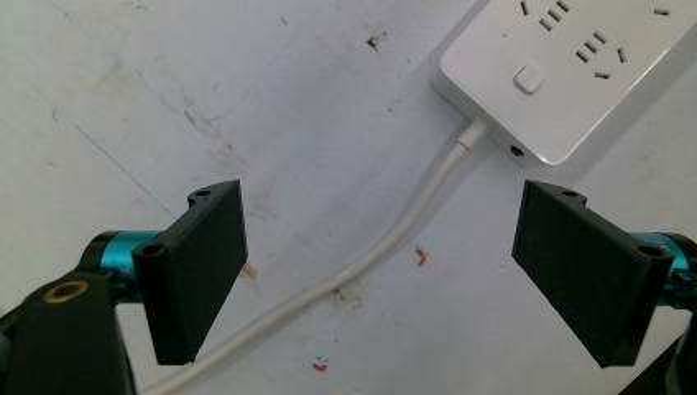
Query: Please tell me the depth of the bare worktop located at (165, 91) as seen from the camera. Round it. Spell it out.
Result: Twenty-three centimetres.
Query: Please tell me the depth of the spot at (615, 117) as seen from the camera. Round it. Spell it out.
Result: Twenty-one centimetres.
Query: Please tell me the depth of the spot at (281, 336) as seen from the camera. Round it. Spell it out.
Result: Twenty-three centimetres.
